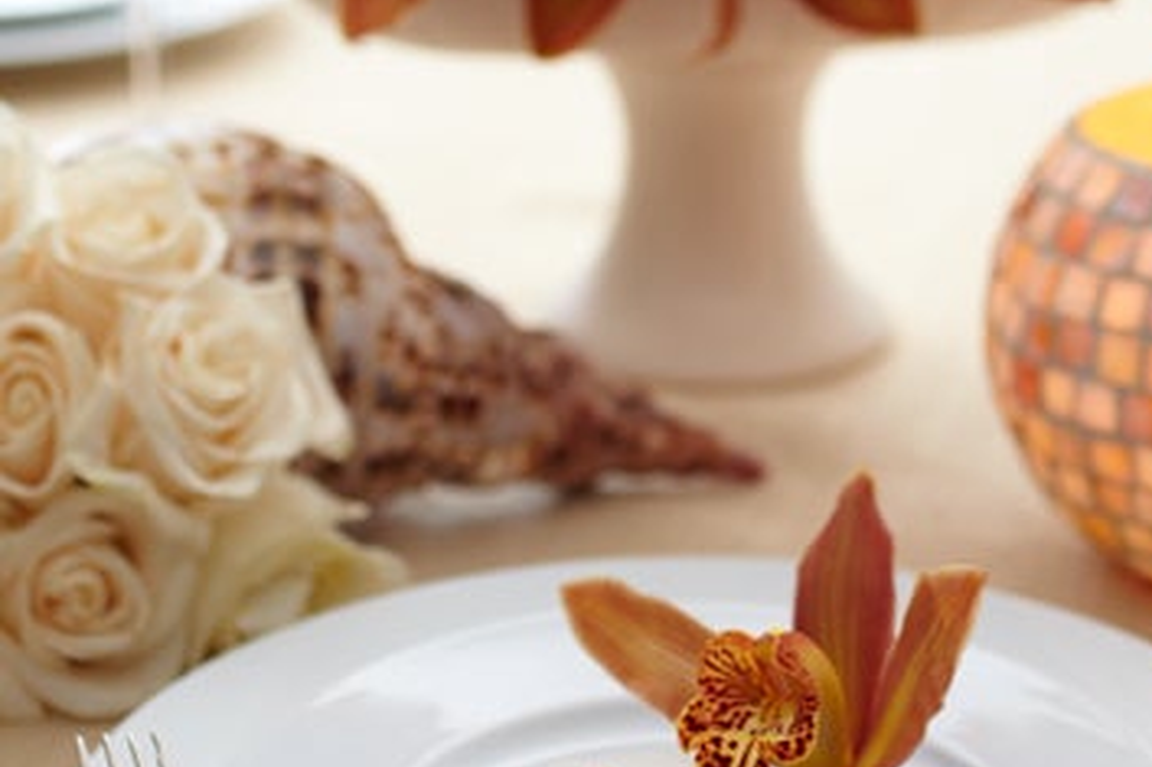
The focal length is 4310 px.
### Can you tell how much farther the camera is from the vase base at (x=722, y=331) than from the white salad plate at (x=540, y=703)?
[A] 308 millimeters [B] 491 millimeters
A

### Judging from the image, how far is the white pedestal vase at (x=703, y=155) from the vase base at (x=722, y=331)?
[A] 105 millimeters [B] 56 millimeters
B

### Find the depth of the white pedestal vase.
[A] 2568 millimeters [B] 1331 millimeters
B

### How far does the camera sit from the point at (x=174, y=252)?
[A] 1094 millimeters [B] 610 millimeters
A

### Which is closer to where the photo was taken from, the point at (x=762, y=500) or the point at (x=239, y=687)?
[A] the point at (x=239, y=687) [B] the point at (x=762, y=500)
A

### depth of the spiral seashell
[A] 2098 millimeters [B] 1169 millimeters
B

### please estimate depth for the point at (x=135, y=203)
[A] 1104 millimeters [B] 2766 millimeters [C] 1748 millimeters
A

